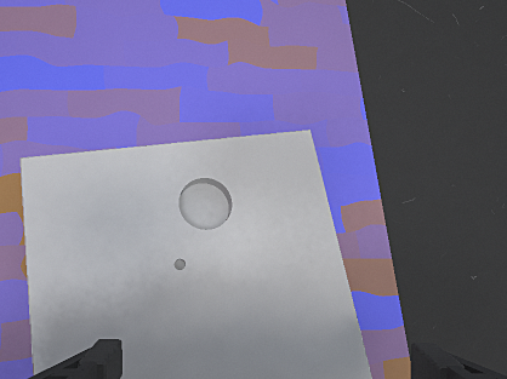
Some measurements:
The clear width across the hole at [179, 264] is 0.004 m.
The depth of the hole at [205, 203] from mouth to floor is 0.007 m.
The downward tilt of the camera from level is 68°.
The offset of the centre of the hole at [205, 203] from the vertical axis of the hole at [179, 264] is 0.025 m.
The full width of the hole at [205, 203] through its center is 0.020 m.
